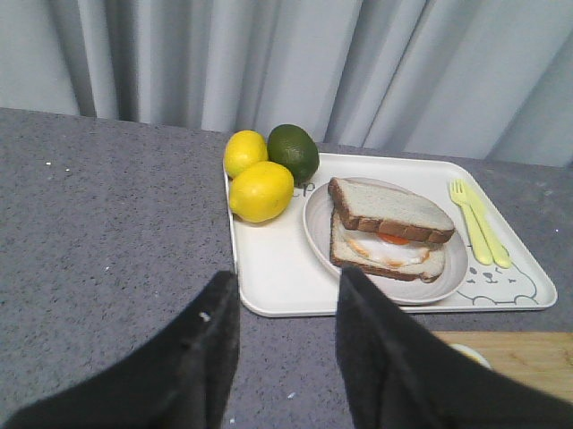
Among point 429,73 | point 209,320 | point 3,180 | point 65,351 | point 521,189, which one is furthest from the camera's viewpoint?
point 521,189

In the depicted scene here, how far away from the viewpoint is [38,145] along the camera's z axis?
53.6 centimetres

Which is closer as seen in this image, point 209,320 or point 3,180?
point 209,320

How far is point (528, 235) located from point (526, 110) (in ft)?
0.734

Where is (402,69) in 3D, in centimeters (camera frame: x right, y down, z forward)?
(16.0, -17.4, 61.2)

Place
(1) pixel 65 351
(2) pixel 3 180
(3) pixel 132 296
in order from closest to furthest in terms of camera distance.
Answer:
(1) pixel 65 351, (3) pixel 132 296, (2) pixel 3 180

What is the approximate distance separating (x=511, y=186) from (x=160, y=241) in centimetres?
54.0

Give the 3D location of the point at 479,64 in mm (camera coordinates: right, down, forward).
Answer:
(287, -194, 660)

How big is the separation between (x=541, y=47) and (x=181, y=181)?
0.535 meters

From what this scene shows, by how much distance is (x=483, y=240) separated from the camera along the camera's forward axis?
22.12 inches

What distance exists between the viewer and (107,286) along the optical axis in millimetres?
410

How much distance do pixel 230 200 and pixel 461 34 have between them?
410 mm

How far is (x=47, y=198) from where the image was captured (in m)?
0.476

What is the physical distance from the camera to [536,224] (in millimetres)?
628

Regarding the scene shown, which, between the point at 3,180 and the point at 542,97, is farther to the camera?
the point at 542,97

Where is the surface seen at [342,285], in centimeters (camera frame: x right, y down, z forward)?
(1.4, 2.3, 11.0)

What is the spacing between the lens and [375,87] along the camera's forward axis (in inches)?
24.58

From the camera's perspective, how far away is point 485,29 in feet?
2.066

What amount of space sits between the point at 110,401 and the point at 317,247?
440 mm

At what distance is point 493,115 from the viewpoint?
2.312ft

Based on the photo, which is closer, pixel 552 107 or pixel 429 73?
pixel 429 73

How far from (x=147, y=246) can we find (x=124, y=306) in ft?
0.243

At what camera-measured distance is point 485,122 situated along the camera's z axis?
714 millimetres
